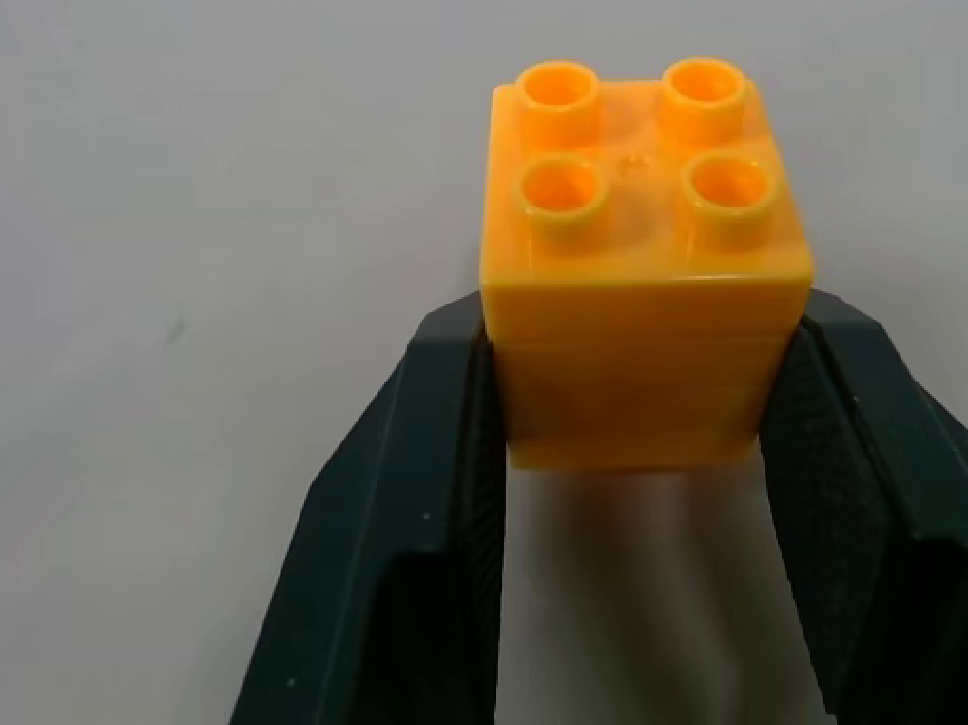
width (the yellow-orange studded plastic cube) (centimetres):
3.2
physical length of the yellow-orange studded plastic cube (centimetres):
4.8
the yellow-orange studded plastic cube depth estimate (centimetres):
7.2
